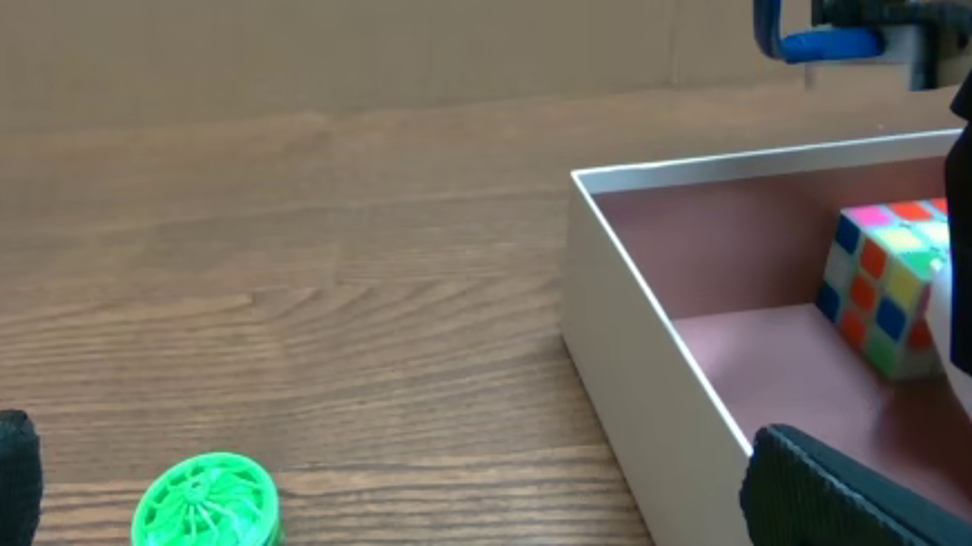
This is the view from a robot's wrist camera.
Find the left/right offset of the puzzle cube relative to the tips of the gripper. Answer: 208 millimetres to the right.
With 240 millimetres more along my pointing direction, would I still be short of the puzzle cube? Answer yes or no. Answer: No.
